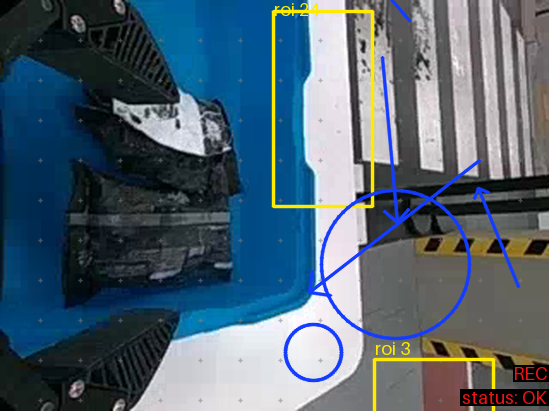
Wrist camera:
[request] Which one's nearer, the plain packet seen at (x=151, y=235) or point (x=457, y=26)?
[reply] The plain packet seen at (x=151, y=235).
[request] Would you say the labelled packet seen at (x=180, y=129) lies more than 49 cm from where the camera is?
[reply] No
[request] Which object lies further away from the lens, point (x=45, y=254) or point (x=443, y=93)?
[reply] Point (x=443, y=93) is the more distant one.
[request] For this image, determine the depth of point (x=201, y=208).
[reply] 28.3 cm.
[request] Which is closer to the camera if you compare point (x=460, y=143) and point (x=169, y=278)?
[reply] Point (x=169, y=278) is closest.
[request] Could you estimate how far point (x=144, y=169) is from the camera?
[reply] The depth is 27.0 cm.
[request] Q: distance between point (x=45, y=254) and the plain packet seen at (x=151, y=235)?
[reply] My estimate is 6.5 cm.
